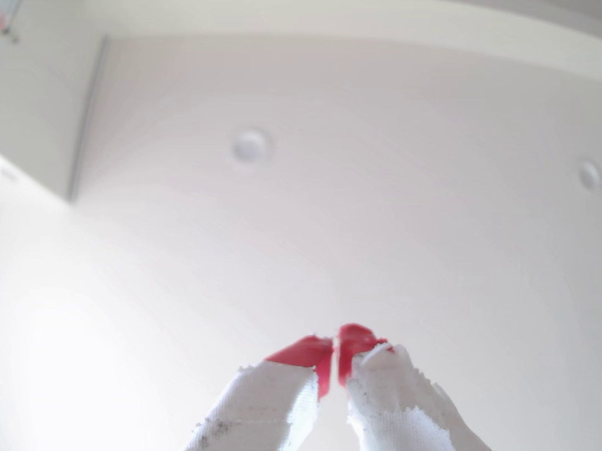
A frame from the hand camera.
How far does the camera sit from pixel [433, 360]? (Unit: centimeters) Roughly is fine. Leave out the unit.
78
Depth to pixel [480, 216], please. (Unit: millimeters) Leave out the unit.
807
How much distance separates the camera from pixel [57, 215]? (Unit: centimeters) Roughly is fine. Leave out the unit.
80
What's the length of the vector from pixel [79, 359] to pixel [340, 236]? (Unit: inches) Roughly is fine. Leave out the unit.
19
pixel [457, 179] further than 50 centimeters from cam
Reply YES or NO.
YES
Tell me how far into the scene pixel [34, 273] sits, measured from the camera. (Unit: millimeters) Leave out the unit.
790
